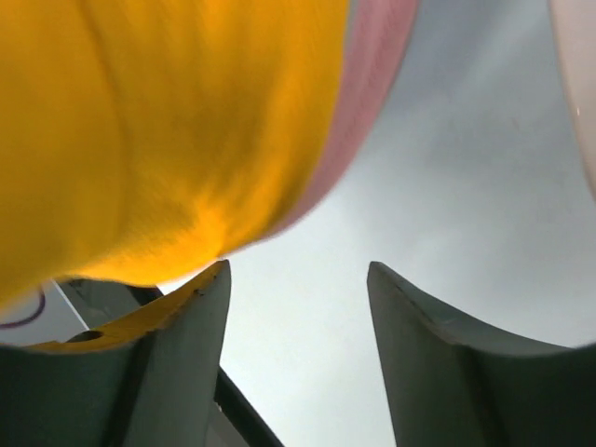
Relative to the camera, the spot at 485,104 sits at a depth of 17.8 centimeters.
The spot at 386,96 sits 20.0 centimeters from the camera.
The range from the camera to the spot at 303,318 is 27.5 centimeters.
